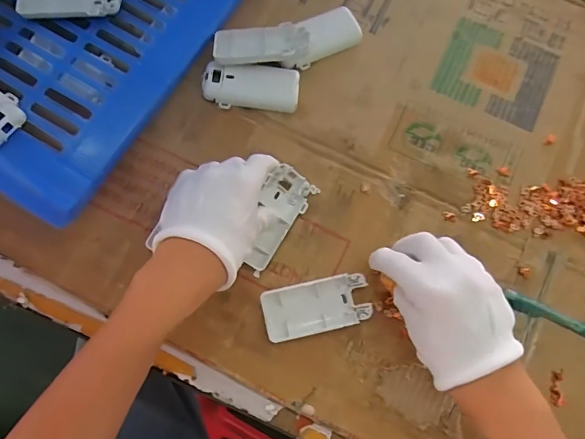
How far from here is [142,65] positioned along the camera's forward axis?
408 millimetres

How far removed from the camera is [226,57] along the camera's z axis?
0.420m

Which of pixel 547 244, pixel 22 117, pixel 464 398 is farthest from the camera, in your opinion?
pixel 547 244

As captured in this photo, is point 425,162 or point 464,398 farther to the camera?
point 425,162

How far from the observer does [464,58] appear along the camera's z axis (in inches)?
18.25

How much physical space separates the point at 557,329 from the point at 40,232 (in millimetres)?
477

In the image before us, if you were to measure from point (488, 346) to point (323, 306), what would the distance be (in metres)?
0.143

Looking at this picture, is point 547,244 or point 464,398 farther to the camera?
point 547,244

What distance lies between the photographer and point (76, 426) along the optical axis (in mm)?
289

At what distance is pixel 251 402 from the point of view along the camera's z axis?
14.74 inches

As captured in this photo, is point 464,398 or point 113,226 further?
point 113,226

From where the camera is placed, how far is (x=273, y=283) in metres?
0.399

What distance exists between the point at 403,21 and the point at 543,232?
0.857 ft

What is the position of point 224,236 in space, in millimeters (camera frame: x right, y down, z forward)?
(-50, 12, 311)

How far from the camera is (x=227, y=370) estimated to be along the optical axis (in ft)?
1.239

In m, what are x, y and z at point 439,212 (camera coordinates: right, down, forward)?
(0.143, -0.007, 0.422)

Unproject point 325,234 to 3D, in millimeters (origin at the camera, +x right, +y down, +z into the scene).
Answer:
(32, 15, 412)

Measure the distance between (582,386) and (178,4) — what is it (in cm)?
52.2

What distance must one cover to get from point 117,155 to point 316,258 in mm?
207

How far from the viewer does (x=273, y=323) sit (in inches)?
14.91

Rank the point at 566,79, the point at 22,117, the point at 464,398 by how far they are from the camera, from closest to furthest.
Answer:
the point at 464,398, the point at 22,117, the point at 566,79

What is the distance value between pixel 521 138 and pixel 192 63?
33.9 centimetres

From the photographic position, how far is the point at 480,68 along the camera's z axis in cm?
46.1
